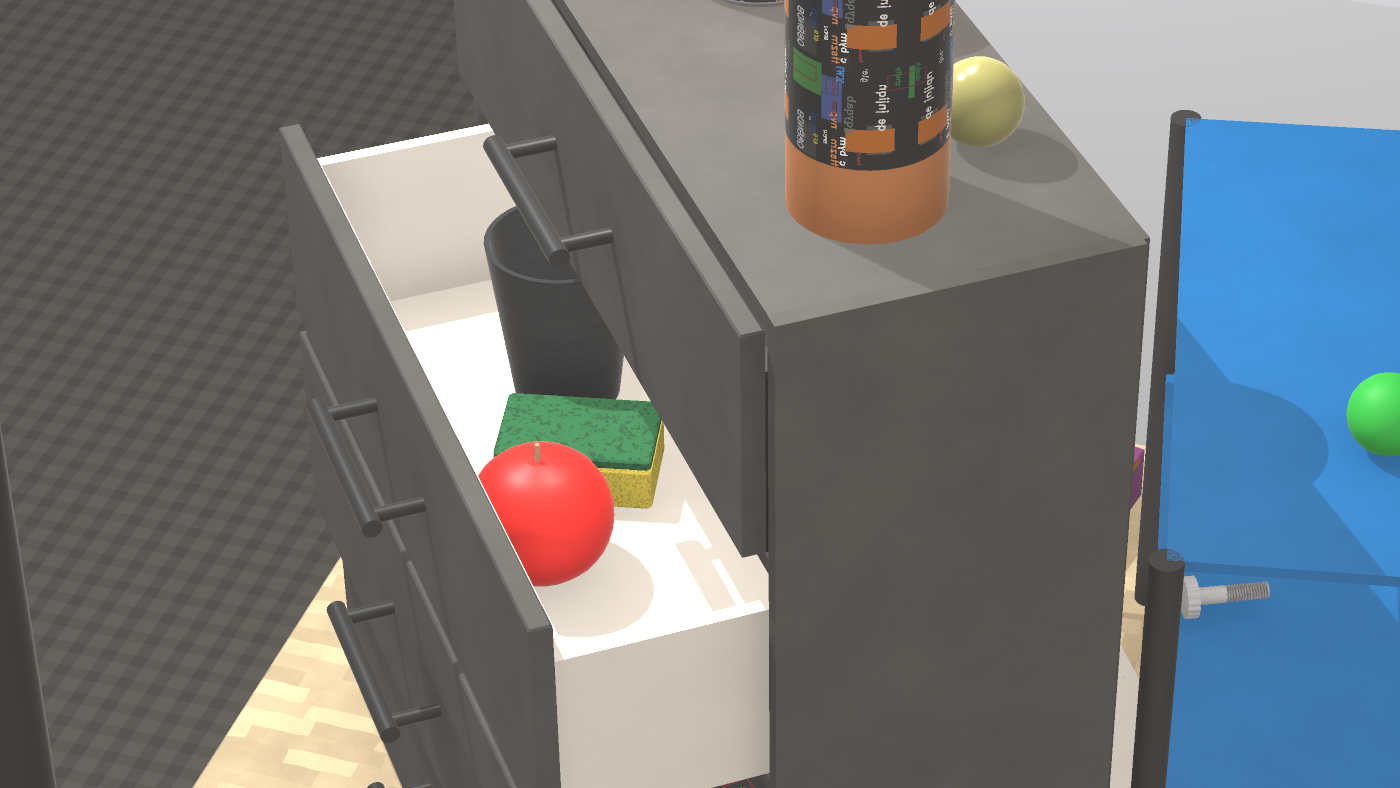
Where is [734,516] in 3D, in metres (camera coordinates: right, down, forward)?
(0.016, 0.057, 1.654)

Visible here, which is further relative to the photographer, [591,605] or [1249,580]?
[1249,580]

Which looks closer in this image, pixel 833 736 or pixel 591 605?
pixel 833 736

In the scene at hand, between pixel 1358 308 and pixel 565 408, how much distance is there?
0.433 metres

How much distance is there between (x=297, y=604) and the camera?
3.278 meters

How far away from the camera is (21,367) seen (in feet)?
11.748

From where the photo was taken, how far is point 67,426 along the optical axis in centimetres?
350.1

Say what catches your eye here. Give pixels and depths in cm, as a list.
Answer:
- ball (985, 102): 165.2 cm

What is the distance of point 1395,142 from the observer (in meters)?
2.057

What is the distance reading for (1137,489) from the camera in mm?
2370

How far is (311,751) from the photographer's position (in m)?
2.195

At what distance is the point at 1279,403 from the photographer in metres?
1.858

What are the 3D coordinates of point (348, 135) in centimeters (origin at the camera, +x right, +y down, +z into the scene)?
(-38.7, -28.5, 391.8)

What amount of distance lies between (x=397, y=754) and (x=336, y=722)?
0.088 meters

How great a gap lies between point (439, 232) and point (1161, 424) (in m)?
0.475

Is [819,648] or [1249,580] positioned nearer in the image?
[819,648]

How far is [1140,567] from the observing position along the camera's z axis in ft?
7.476

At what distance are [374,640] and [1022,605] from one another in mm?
542
